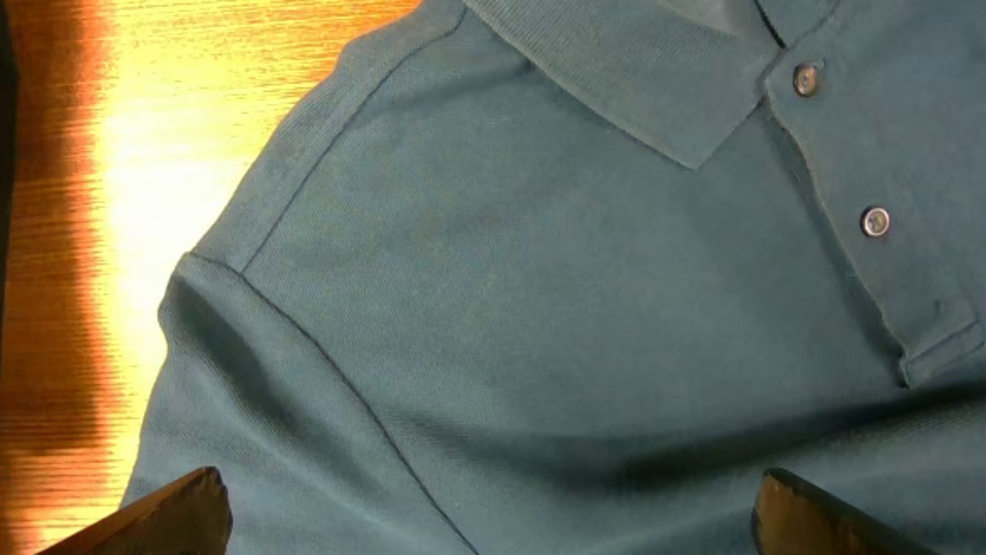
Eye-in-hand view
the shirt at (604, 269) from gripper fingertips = 0.119 m
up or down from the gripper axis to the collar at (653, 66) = up
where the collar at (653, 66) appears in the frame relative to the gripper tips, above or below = above
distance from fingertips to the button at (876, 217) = 0.171 m
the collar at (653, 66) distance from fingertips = 0.156 m
